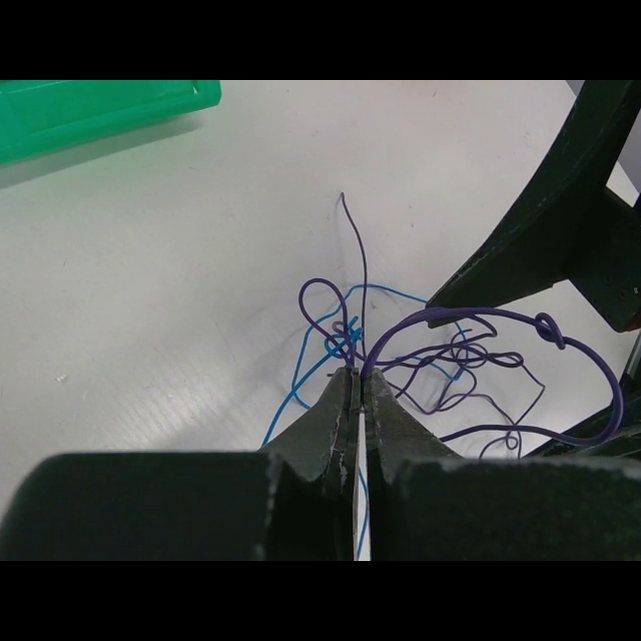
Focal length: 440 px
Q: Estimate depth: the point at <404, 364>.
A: Roughly 30.0 cm.
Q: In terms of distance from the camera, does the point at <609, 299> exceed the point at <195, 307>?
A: No
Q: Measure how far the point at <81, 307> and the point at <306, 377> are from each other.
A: Straight line: 12.3 cm.
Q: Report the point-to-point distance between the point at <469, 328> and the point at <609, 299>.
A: Somewhere around 16.3 cm.
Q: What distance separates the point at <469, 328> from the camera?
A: I'd estimate 34.0 cm.
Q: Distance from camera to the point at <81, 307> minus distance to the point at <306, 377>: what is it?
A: Looks like -4.1 cm.
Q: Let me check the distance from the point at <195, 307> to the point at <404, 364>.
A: roughly 14.2 cm
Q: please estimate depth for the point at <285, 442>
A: Approximately 8.5 cm.
